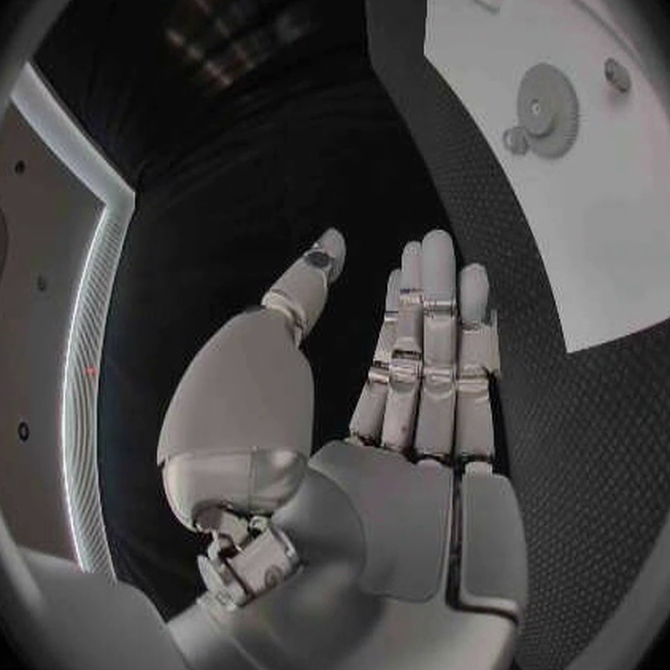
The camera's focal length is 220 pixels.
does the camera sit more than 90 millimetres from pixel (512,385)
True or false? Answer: true
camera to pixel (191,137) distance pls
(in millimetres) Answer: 981 millimetres
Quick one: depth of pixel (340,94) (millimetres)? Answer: 878 millimetres
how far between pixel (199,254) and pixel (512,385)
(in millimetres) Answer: 1092 millimetres
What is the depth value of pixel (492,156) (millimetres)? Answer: 164 millimetres
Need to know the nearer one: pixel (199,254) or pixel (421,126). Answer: pixel (421,126)
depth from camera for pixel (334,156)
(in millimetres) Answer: 772 millimetres
